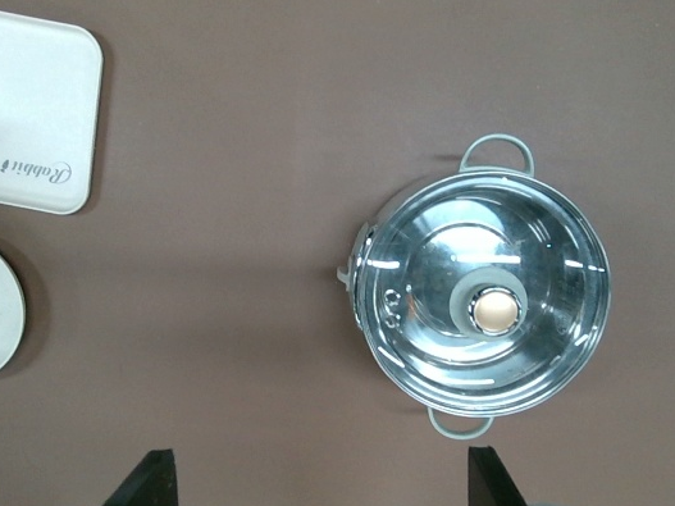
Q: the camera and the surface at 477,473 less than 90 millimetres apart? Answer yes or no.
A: No
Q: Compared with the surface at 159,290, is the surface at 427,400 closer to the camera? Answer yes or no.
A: Yes
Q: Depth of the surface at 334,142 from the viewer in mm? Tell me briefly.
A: That's 597 millimetres.
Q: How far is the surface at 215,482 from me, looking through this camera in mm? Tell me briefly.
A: The surface at 215,482 sits about 657 millimetres away.
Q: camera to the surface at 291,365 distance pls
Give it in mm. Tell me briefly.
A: Depth: 631 millimetres.
